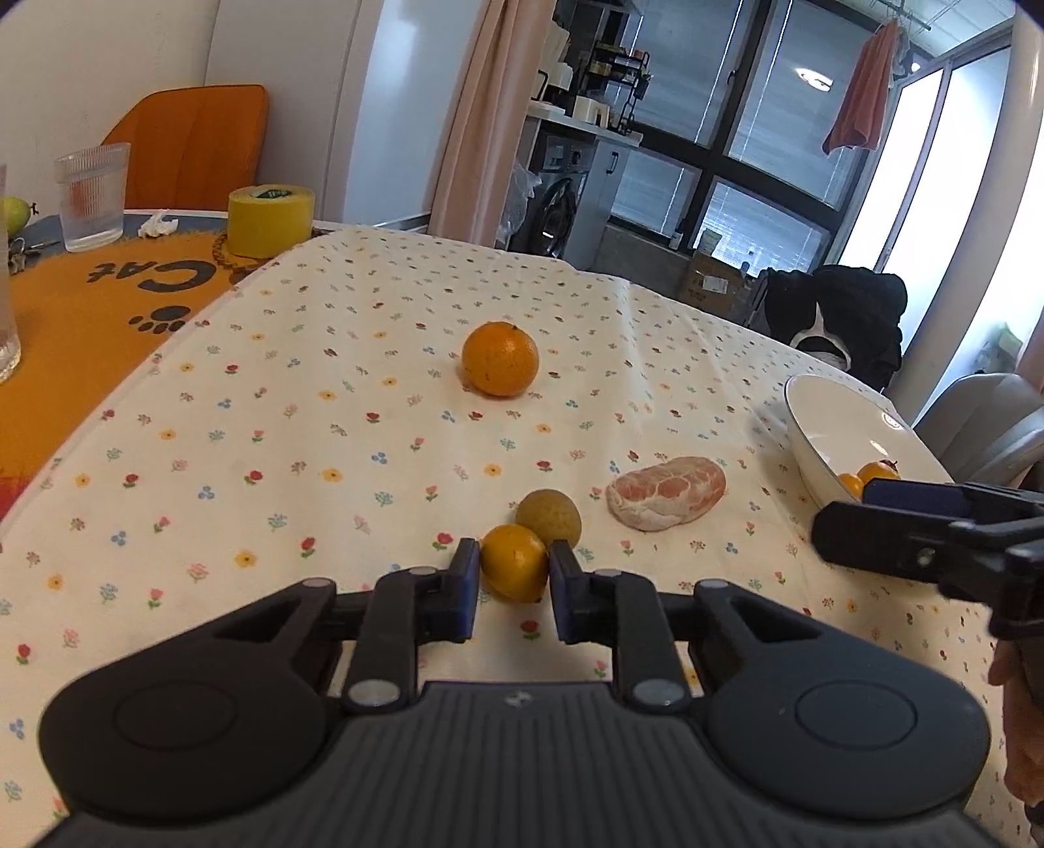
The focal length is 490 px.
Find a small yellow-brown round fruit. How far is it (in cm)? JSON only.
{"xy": [513, 554], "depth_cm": 14.8}
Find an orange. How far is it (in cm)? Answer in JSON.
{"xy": [498, 357], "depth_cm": 25.0}
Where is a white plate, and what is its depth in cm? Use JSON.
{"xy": [839, 431], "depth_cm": 32.9}
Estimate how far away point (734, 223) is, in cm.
239.8
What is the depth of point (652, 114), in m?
2.27
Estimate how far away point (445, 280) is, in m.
0.38
